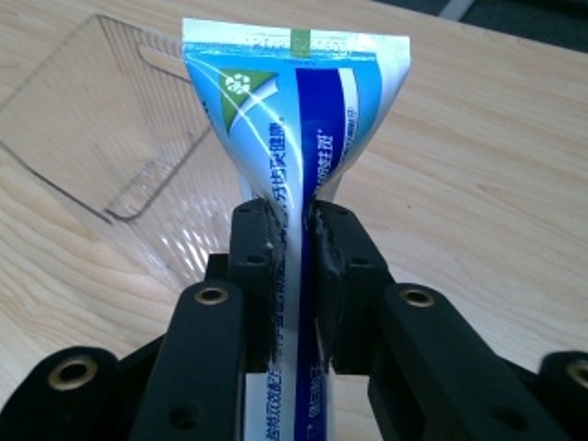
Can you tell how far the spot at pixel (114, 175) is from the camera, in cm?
28.0 cm

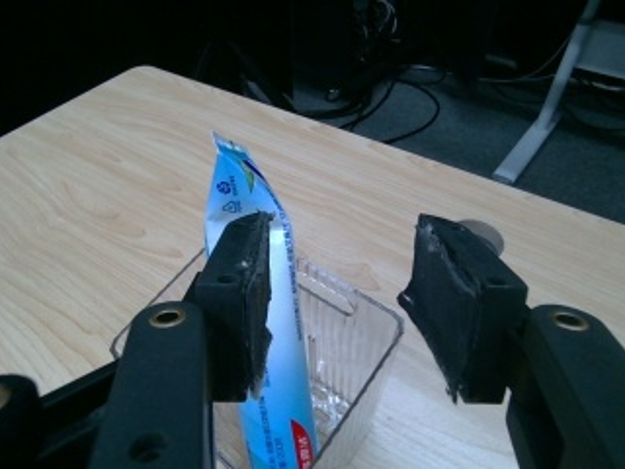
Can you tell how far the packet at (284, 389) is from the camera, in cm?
17.9 cm

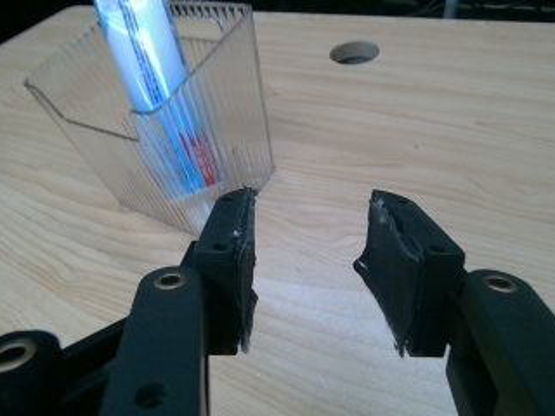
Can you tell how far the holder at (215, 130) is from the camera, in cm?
20.6 cm

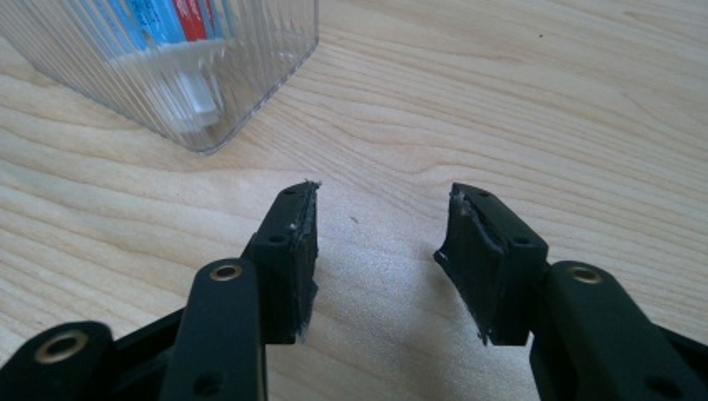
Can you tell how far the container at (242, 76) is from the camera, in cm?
12.5 cm

